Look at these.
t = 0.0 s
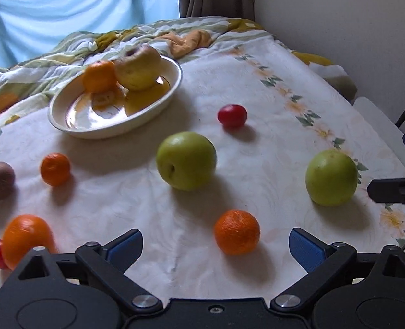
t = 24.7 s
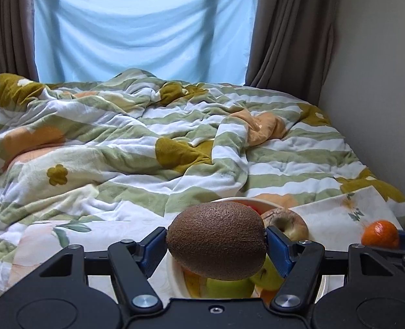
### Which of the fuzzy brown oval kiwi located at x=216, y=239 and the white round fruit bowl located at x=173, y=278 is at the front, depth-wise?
fuzzy brown oval kiwi

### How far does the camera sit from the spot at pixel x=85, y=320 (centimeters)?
4.8

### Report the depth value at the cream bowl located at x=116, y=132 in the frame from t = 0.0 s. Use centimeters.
26.2

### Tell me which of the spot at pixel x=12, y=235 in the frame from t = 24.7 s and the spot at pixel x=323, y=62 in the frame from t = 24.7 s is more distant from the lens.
spot at pixel x=323, y=62 in the frame from t = 24.7 s

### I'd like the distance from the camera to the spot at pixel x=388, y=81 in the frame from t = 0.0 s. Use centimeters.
59.7

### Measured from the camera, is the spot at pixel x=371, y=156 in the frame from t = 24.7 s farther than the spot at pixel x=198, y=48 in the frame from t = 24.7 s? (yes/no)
no

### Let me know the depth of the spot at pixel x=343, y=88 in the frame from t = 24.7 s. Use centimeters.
105.9

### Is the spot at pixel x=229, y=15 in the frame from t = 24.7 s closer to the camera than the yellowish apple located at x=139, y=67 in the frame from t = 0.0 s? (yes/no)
no

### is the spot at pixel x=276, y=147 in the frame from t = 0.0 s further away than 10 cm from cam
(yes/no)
yes

